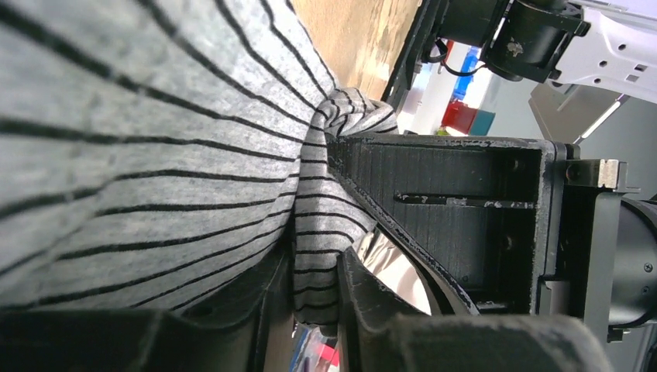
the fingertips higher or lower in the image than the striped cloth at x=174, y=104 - lower
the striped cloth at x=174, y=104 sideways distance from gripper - 2.1 centimeters to the left
